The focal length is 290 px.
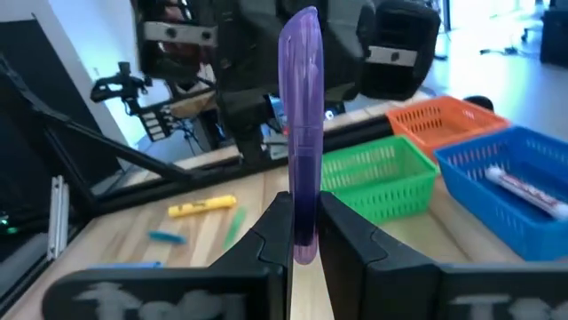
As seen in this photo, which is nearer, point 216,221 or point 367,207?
point 367,207

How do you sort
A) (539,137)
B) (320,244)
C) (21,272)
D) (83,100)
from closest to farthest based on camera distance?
1. (320,244)
2. (539,137)
3. (21,272)
4. (83,100)

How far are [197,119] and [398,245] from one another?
5.293ft

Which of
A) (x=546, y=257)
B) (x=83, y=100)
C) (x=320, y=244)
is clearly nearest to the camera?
(x=320, y=244)

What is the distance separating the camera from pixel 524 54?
2.969 m

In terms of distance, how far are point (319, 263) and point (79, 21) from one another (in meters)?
3.923

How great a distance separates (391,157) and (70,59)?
12.045 feet

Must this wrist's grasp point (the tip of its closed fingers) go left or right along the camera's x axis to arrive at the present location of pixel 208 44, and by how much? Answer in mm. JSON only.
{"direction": "left", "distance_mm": 55}

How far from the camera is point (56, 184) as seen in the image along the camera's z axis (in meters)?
0.540

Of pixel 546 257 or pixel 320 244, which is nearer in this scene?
pixel 320 244

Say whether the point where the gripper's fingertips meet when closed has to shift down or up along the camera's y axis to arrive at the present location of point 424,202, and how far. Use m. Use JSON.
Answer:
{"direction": "down", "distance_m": 0.034}

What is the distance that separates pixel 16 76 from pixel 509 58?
400.6 centimetres

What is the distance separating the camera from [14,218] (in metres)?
0.638

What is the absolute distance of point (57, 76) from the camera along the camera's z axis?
2819mm

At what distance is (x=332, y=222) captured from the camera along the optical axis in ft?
0.270

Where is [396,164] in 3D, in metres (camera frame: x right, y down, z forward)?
(0.165, 0.011, 0.418)

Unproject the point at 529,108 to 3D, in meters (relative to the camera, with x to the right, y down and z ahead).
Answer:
(1.774, -0.353, 2.055)

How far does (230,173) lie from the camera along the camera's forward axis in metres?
0.560

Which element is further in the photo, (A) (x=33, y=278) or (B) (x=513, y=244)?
(A) (x=33, y=278)

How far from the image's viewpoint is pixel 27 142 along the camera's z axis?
0.510 m

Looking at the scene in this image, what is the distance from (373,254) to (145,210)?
577 mm

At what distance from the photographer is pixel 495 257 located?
0.875 feet

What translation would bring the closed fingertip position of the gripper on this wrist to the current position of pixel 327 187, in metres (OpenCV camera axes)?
(0.057, 0.025, 0.320)

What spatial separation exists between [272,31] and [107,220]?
57.0 centimetres

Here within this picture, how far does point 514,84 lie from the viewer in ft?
8.116

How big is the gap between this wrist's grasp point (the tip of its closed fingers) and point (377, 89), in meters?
0.126

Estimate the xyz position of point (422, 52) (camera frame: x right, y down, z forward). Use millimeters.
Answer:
(91, -68, 187)
